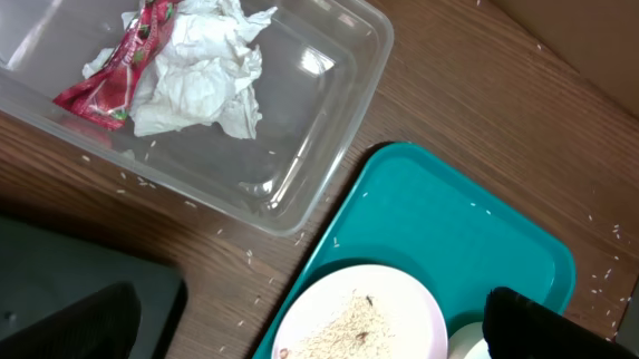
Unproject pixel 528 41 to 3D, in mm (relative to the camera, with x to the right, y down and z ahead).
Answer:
(247, -163, 426)

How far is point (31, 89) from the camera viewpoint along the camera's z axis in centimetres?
30.3

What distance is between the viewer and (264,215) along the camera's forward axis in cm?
35.8

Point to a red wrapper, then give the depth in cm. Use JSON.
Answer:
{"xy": [112, 77], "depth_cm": 27.7}

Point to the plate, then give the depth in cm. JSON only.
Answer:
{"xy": [357, 322], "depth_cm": 37.8}

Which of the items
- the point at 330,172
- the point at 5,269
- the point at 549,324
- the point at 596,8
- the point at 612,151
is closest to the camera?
the point at 549,324

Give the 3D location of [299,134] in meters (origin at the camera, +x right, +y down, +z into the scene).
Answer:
(-0.020, -0.045, 0.362)

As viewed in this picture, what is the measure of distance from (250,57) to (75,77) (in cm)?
15.5

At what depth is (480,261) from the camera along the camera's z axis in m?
0.42

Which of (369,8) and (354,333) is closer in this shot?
(369,8)

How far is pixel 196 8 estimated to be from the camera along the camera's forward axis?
308 mm

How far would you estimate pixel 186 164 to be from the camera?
1.102 ft

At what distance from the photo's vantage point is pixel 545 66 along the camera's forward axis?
43.4cm

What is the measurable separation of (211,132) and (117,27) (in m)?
0.12

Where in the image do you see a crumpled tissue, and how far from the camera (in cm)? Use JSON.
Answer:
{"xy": [201, 66], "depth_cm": 29.7}

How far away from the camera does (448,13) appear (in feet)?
1.31

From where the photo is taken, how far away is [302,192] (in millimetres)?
352

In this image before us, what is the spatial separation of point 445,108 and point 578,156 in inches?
7.63

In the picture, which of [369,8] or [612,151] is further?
[612,151]

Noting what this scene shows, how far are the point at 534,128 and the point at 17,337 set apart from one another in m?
0.49
